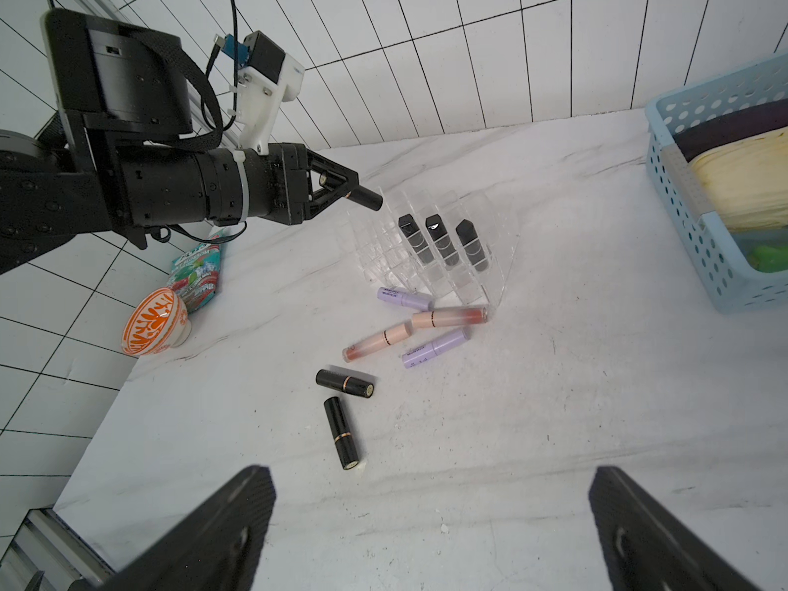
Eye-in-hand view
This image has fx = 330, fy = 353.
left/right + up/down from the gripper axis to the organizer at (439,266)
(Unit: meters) right: 0.009; down: 0.080
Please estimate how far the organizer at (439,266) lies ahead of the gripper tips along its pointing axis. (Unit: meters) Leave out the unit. 0.352
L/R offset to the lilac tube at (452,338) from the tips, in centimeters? right: 2.3
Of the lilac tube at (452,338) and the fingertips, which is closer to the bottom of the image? The fingertips
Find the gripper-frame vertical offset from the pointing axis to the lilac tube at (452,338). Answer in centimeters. down: 12.9
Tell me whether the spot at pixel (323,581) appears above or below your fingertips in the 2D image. Below
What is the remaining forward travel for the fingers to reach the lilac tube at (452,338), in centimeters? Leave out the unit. 26.4
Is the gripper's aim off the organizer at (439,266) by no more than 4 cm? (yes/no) No
